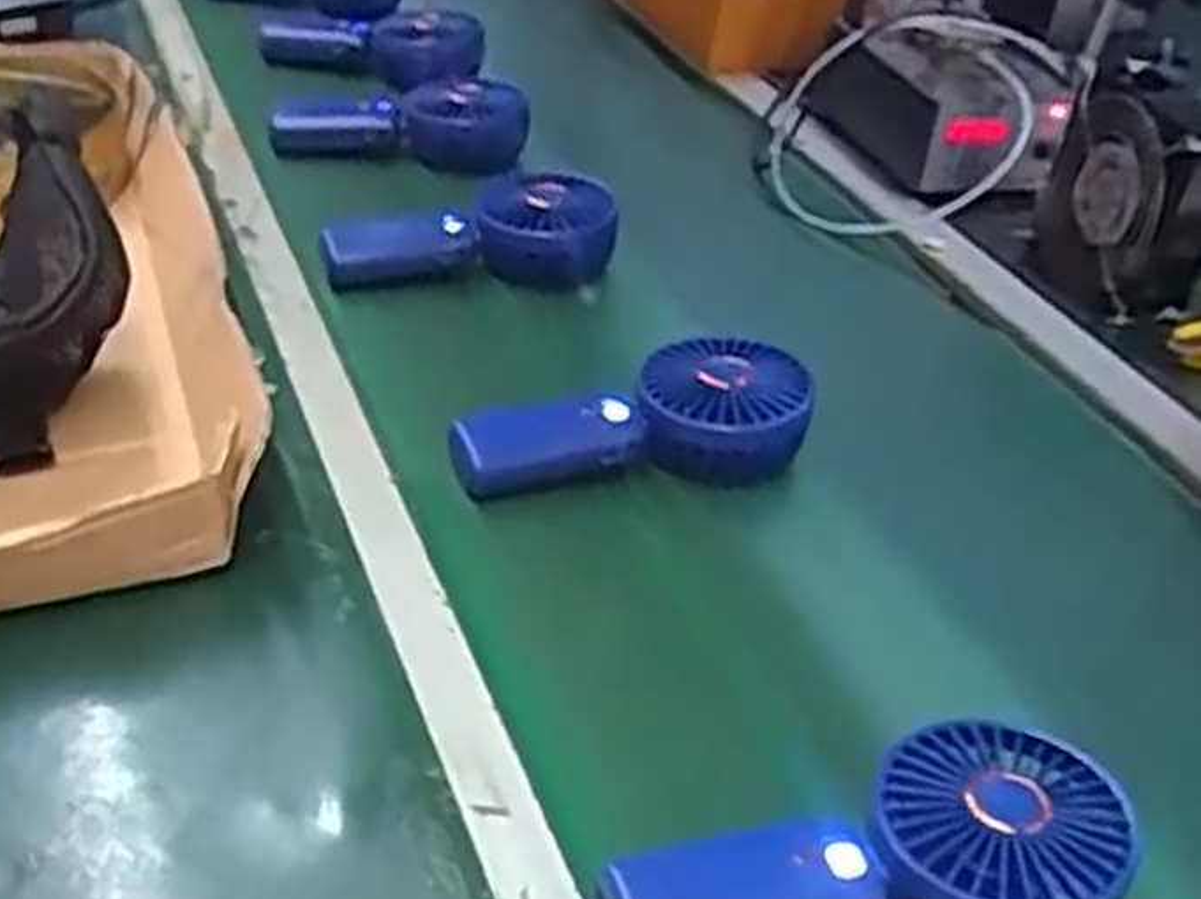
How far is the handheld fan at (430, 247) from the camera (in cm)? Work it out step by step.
Endpoints: (319, 233), (616, 231)
Physical size ≈ 18.2 cm
Apparent size = √((616 - 319)² + (233 - 231)²) = 297 px
Focal length ≈ 1370 px
Distance = focal length · physical size / apparent size = 1370 · 18.2 / 297 = 84.0 cm
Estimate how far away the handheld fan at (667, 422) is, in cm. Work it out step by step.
Endpoints: (449, 427), (813, 406)
Physical size ≈ 18.6 cm
Apparent size = √((813 - 449)² + (427 - 406)²) = 365 px
Distance = focal length · physical size / apparent size = 1370 · 18.6 / 365 = 69.8 cm
